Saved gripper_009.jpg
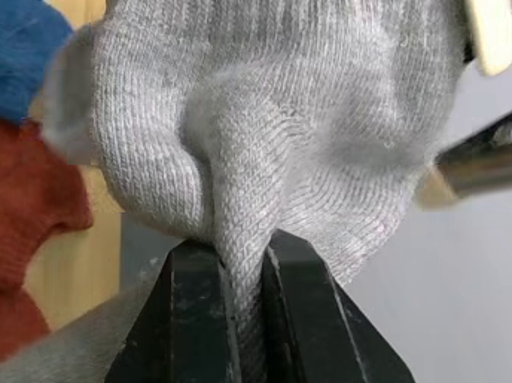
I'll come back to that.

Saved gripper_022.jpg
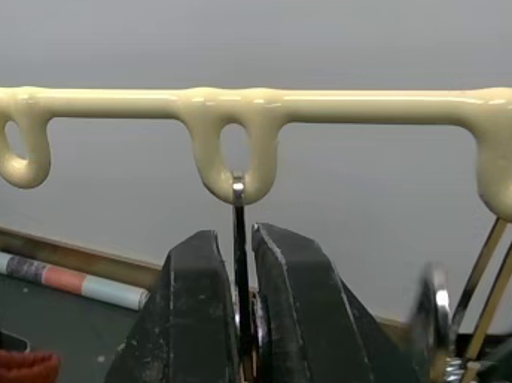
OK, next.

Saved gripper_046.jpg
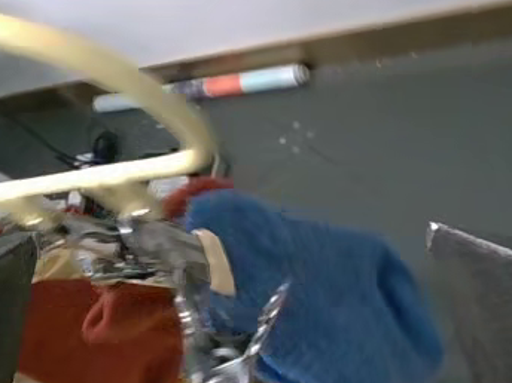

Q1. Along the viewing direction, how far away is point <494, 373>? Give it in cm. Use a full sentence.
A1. Point <494, 373> is at a depth of 8.9 cm.

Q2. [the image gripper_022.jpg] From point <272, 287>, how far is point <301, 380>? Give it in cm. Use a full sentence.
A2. The distance of point <272, 287> from point <301, 380> is about 1.8 cm.

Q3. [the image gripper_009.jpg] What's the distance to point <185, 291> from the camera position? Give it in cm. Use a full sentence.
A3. Seen from the camera, point <185, 291> lies at a depth of 7.6 cm.

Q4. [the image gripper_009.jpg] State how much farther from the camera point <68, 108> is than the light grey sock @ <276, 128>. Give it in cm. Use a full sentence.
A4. From the viewpoint, point <68, 108> is farther than the light grey sock @ <276, 128> by approximately 2.8 cm.

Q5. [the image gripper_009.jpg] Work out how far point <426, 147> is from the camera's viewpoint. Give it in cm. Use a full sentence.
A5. The estimated depth of point <426, 147> from the camera is 11.7 cm.

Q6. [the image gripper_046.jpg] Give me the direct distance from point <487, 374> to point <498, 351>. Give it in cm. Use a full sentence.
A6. The direct distance between point <487, 374> and point <498, 351> works out to 0.5 cm.

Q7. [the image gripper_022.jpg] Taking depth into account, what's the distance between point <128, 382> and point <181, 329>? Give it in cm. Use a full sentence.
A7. Going straight from point <128, 382> to point <181, 329> covers 0.9 cm.

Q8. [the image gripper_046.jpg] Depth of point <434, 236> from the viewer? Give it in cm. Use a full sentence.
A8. The scene depth at point <434, 236> is 10.9 cm.

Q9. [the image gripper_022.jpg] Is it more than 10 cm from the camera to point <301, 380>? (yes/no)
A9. No.

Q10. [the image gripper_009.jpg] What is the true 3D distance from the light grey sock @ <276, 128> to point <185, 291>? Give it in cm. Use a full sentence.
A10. The vector from the light grey sock @ <276, 128> to point <185, 291> has a length of 3.8 cm.

